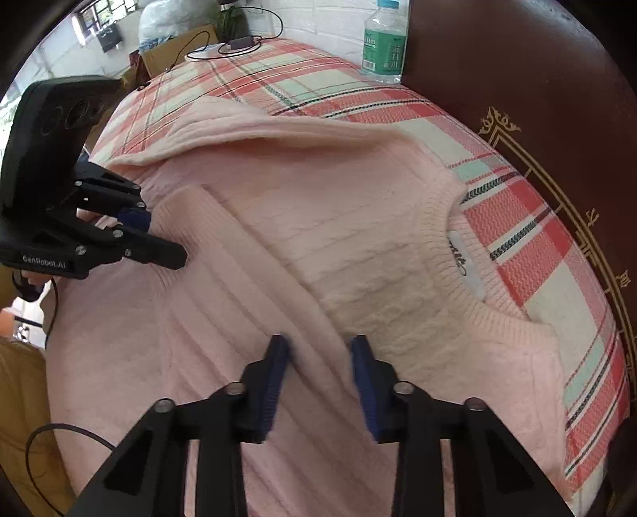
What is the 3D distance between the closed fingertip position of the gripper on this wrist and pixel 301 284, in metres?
0.034

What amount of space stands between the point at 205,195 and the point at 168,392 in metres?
0.137

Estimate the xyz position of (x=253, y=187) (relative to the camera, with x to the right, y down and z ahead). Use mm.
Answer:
(-48, -65, 166)

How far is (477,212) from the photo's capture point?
6.44 inches

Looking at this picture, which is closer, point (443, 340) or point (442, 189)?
point (443, 340)

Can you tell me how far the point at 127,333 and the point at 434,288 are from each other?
0.201 m

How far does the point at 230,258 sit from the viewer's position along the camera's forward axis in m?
0.139

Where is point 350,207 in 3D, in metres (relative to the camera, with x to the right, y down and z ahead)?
(0.019, -0.044, 0.154)

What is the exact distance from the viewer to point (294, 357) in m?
0.117

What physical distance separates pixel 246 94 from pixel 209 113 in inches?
6.12

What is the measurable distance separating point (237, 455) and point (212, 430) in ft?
0.035

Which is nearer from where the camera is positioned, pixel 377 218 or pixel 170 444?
pixel 170 444

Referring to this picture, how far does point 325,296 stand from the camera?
5.02 inches

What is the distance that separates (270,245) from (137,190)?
0.360 ft

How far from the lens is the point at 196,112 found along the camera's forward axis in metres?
0.175

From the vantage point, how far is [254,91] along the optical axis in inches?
10.97

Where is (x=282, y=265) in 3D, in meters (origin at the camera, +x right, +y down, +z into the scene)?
(-0.021, -0.006, 0.137)

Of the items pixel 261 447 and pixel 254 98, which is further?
pixel 254 98

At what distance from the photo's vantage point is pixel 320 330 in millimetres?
120

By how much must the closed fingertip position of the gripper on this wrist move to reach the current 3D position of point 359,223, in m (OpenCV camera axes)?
(0.023, -0.069, 0.017)

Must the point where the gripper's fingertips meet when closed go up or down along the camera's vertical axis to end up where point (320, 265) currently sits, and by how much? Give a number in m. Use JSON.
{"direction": "up", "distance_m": 0.043}

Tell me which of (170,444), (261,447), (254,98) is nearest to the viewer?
(170,444)

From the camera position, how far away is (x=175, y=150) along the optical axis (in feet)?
0.527

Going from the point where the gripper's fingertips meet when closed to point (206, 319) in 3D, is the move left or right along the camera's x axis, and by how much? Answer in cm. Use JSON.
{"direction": "left", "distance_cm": 6.6}

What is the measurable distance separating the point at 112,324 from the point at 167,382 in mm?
73

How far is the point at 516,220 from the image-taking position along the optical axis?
16.0 cm

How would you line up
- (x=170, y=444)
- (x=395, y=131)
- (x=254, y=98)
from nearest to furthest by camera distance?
(x=170, y=444) → (x=395, y=131) → (x=254, y=98)
